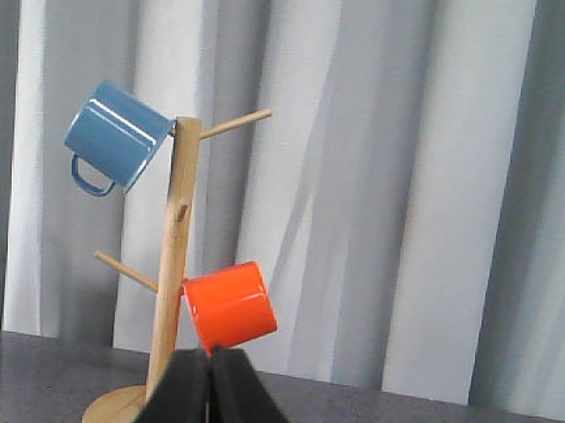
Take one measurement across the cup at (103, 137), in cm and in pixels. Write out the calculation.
Real span ~ 6.6 cm
Edge pixels: (75, 119), (145, 166)
Span in pixels = sqrt((145 - 75)**2 + (166 - 119)**2) = 84 px
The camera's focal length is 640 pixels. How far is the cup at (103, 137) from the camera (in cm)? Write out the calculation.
Depth = focal length * real span / span in pixels = 640 * 6.6 / 84 = 50.3 cm
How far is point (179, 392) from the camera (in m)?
0.094
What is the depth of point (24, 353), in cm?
71.9
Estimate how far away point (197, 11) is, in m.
0.645
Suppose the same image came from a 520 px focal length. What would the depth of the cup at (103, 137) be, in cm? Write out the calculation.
Depth = focal length * real span / span in pixels = 520 * 6.6 / 84 = 40.9 cm
